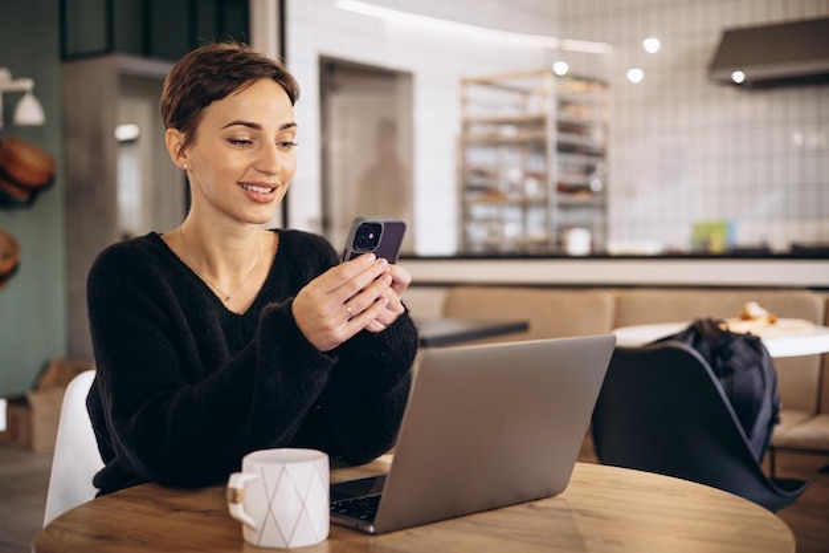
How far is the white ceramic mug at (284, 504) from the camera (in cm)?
92.1
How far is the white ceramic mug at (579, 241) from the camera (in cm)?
685.5
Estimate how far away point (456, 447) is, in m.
1.003
